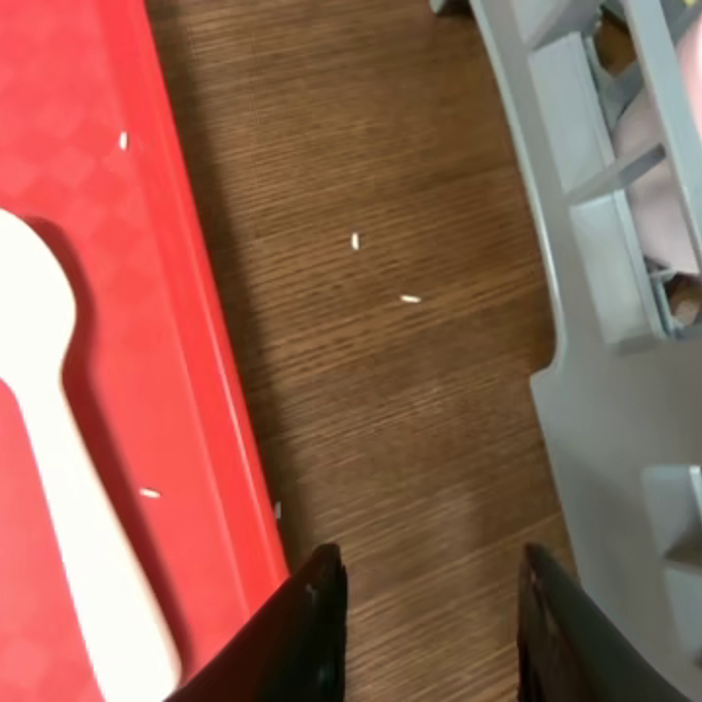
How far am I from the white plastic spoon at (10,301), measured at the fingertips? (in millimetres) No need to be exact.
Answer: 168 mm
